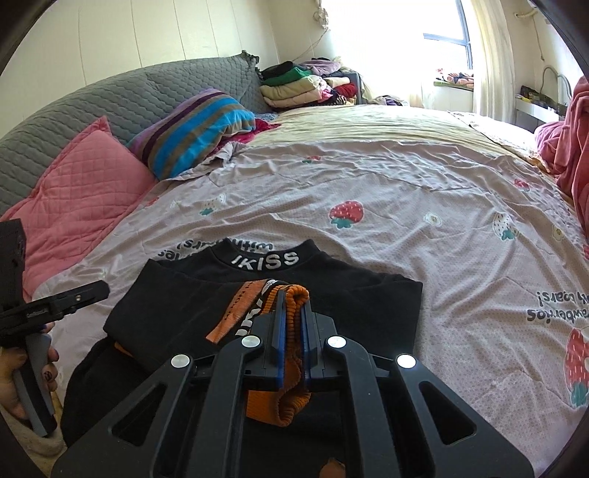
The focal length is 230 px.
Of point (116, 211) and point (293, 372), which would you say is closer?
point (293, 372)

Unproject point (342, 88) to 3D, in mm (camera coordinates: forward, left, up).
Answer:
(1703, -456, 1417)

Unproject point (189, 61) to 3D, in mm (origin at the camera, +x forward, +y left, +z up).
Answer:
(998, 674, 1168)

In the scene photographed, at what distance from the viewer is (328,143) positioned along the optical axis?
61.0 centimetres

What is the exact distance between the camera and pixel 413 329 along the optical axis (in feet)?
0.598

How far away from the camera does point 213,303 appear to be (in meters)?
0.240

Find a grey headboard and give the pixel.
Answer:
[110, 99]

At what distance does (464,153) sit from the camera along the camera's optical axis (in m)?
0.450

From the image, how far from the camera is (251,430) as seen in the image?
13.7cm

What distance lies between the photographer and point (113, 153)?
582mm

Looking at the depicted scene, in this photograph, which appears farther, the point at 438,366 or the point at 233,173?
the point at 233,173

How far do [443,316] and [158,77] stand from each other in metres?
1.428

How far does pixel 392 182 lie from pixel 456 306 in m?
0.293

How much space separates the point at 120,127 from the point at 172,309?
928 millimetres

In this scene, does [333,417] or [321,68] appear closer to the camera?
[333,417]

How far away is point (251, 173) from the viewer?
572mm

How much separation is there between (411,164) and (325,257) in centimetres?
36.0

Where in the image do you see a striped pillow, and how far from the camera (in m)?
(195, 129), 0.729 m

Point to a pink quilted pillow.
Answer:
(81, 191)

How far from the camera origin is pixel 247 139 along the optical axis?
91.2 centimetres
